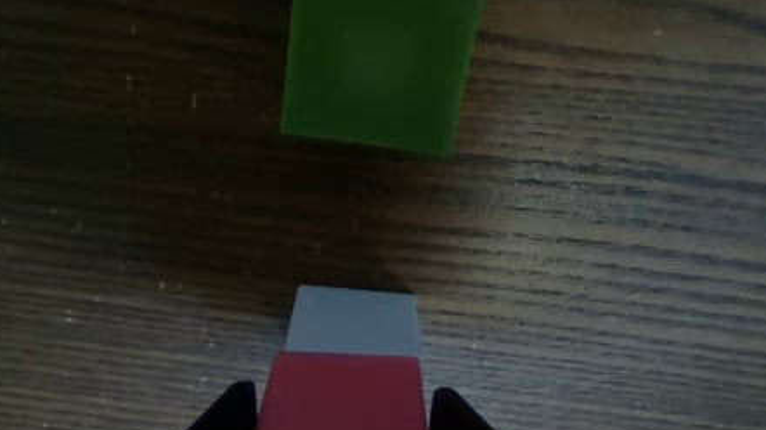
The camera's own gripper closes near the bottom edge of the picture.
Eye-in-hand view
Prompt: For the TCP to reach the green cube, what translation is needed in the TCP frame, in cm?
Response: right: 0.6 centimetres, up: 6.5 centimetres and forward: 1.1 centimetres

